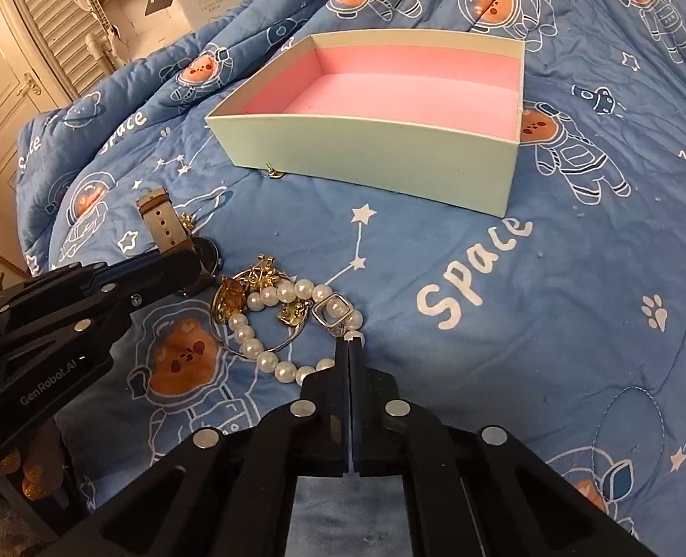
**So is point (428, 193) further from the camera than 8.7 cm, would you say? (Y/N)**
Y

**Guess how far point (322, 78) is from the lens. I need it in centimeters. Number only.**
26.9

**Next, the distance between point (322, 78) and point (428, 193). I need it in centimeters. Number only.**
20.4

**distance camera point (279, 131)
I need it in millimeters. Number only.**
167

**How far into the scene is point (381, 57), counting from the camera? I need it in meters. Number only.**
0.229

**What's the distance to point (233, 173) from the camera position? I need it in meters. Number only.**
0.219

